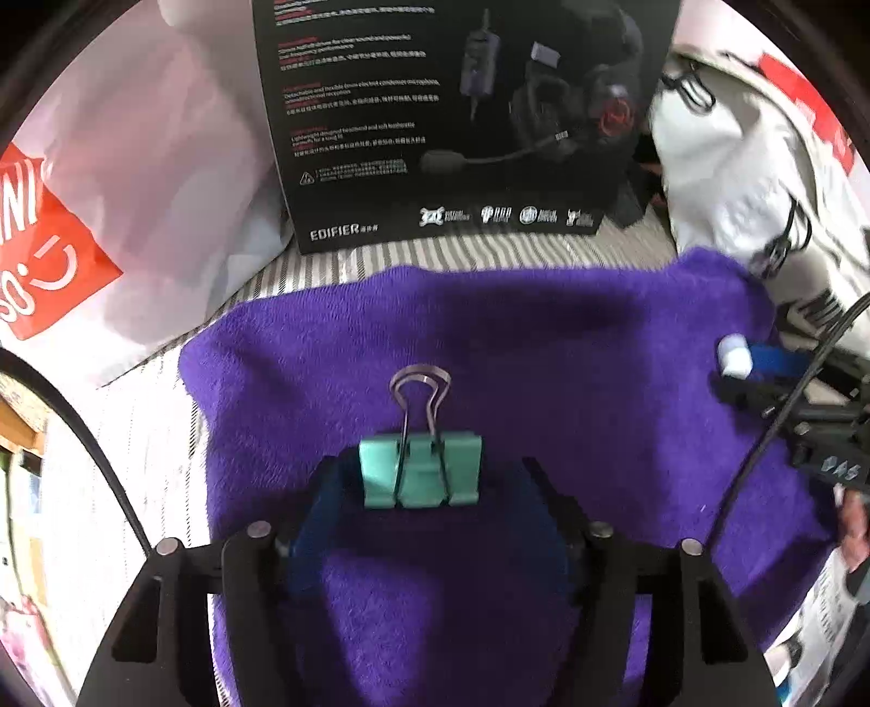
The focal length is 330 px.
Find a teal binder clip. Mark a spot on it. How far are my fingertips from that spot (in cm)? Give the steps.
Where the fingertips would meet: at (429, 465), depth ≈ 13.1 cm
Teal binder clip: at (412, 470), depth ≈ 10.9 cm
Forward = object depth - fingertip depth = 10.9 - 13.1 = -2.2 cm
Right of the fingertips ≈ -0.6 cm
Down from the fingertips ≈ -0.4 cm
Distance = √(forward² + right² + down²) = √((-2.2)² + (-0.6)² + (-0.4)²) = 2.3 cm
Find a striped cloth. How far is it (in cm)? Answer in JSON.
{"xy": [152, 433], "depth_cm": 12.7}
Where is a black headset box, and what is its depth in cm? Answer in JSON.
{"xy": [472, 116], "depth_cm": 12.4}
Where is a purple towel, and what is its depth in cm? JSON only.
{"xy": [584, 371], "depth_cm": 14.6}
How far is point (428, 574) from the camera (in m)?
0.10
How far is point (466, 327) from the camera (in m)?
0.14
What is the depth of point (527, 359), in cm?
14.6
